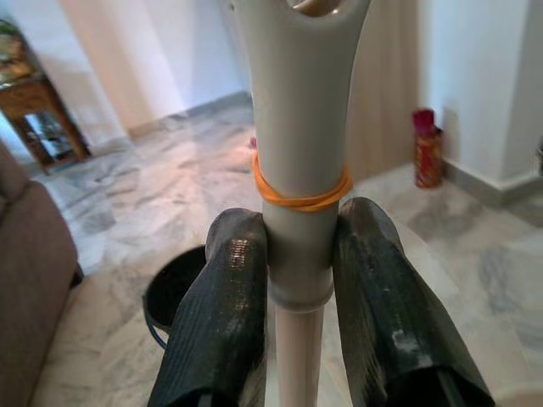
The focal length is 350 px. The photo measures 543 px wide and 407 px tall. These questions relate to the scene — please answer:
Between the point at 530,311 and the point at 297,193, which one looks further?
the point at 530,311

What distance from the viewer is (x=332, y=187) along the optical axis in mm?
80

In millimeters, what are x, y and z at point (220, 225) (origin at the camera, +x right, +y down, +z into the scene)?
(-15, 6, 93)

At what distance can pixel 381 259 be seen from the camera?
0.226 ft

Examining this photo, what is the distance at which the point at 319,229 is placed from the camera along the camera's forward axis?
8.4 cm

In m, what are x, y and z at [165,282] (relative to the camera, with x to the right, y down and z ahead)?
(-0.295, 0.216, 0.922)

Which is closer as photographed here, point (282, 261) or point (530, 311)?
point (282, 261)

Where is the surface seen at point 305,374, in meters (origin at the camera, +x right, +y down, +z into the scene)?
(0.011, 0.066, 0.131)

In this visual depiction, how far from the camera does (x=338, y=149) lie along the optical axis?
0.076m

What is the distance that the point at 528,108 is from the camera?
0.983 meters

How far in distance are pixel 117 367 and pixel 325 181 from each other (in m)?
1.153

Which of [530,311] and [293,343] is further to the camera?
[530,311]

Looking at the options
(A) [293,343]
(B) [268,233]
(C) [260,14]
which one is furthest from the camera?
(A) [293,343]

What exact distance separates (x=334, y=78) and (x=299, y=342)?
90 millimetres

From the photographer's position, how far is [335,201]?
3.21 inches

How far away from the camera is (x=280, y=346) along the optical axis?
12.5 centimetres

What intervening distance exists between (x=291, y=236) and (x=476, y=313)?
1010 mm

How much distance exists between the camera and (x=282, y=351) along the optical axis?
12.5cm

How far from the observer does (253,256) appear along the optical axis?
0.238 ft

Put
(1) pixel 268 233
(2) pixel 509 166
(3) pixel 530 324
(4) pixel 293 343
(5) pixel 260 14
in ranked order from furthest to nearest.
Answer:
(2) pixel 509 166, (3) pixel 530 324, (4) pixel 293 343, (1) pixel 268 233, (5) pixel 260 14

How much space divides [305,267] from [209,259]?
0.028 meters

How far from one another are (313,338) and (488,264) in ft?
3.526
